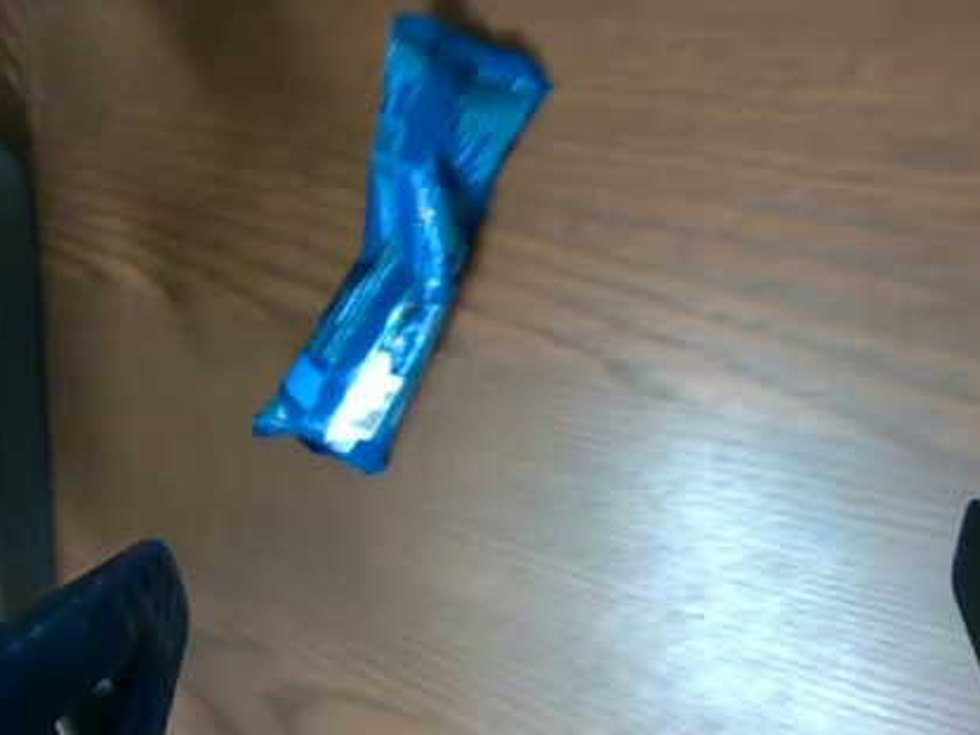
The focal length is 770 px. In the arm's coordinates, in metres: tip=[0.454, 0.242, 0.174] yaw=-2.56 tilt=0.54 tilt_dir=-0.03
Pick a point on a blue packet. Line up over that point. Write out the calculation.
Blue packet: at (462, 85)
Spot straight below the gripper: (787, 348)
Offset right in the image ≈ -0.111 m
Offset up in the image ≈ 0.090 m
Image right, in the arm's axes = (cos(yaw), sin(yaw)) = (cos(-2.56), sin(-2.56)) = (-0.836, -0.549)
Image up, in the arm's axes = (-sin(yaw), cos(yaw)) = (0.549, -0.836)
Move = offset right · image right + offset up · image up = -0.111 · (-0.836, -0.549) + 0.090 · (0.549, -0.836) = (0.142, -0.014) m
Goal = tip + move = (0.454, 0.242) + (0.142, -0.014) = (0.596, 0.228) m
Distance to move = √(0.142² + (-0.014)²) = 0.143 m
Lined up before the move (within 0.02 m)? 0.143 ≥ 0.02, so no
